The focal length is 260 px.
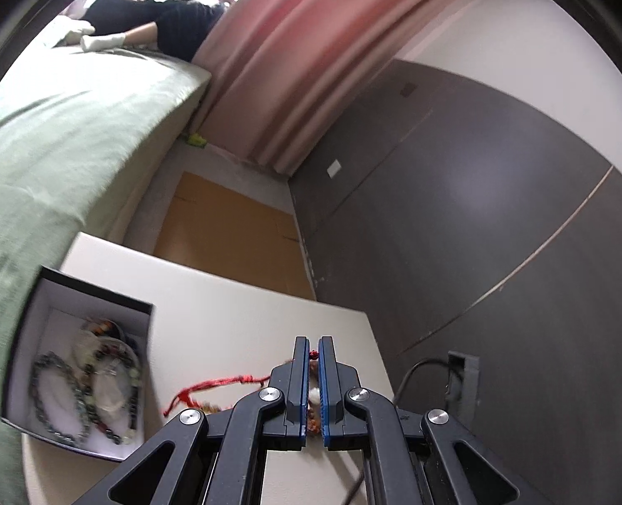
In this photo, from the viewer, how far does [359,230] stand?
3.369 feet

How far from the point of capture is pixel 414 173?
87.7 cm

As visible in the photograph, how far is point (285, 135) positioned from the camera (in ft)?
4.704

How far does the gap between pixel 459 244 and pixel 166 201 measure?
1062mm

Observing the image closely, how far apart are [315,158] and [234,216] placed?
682 millimetres

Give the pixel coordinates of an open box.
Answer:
(81, 363)

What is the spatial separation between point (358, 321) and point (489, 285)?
0.423m

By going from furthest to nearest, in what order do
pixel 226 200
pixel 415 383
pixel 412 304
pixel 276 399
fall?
pixel 226 200 → pixel 412 304 → pixel 415 383 → pixel 276 399

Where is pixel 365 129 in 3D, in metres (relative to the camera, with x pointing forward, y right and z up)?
(1.210, 0.283, 0.651)

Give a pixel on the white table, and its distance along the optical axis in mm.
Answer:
(227, 304), 267 mm

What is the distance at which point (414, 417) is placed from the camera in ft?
0.220

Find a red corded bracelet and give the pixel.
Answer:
[223, 384]

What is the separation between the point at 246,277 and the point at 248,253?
5.21 inches

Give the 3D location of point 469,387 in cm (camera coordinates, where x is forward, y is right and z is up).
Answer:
(15.0, 12.4, -10.1)

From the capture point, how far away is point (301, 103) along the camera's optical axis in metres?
1.305

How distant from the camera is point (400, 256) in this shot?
2.686ft

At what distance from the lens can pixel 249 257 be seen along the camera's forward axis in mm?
1013

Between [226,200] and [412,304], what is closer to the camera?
[412,304]

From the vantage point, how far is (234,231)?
3.458 ft

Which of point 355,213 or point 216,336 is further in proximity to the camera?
point 355,213
